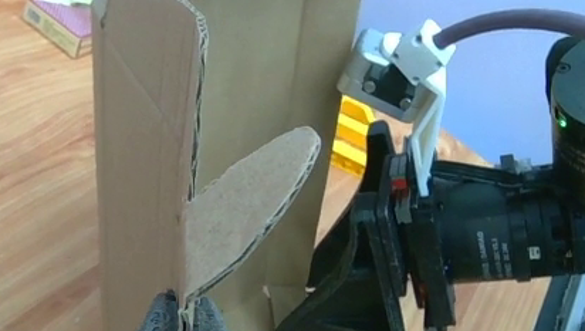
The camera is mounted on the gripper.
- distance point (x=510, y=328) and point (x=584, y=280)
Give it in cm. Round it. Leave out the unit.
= 16
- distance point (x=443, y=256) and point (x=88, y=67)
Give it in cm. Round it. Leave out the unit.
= 36
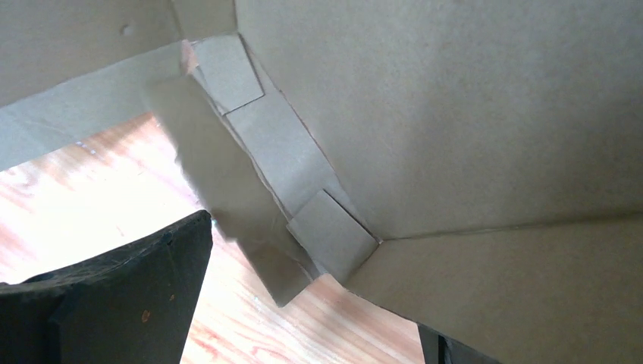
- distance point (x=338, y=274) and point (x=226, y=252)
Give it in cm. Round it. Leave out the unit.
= 6
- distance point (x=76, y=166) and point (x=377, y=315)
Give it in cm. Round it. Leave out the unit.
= 19
